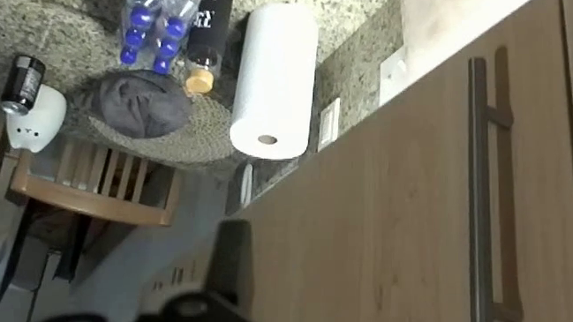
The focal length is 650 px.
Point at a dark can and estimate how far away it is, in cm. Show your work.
Location: (26, 75)
Endpoints: (13, 113), (32, 57)
Size in pixels = √((32 - 13)² + (113 - 57)²) = 59 px
Real size ≈ 12.9 cm
Depth = focal length · real size / size in pixels = 650 · 12.9 / 59 = 142.1 cm
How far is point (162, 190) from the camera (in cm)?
206.5
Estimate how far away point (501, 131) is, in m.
0.419
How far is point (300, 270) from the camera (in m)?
0.616
